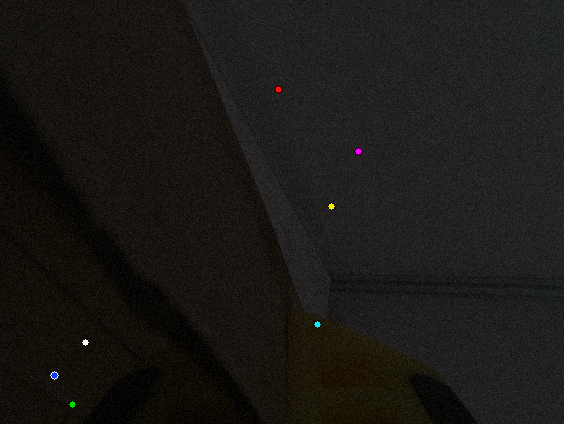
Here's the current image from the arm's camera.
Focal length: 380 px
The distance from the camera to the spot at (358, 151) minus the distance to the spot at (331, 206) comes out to -12.1 cm.
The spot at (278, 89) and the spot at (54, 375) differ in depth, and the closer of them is the spot at (54, 375).
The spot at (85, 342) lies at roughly 21.6 cm from the camera.
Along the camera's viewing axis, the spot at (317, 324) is 8.2 cm out.
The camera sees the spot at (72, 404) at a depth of 20.6 cm.
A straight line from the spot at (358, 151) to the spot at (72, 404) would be 39.6 cm long.
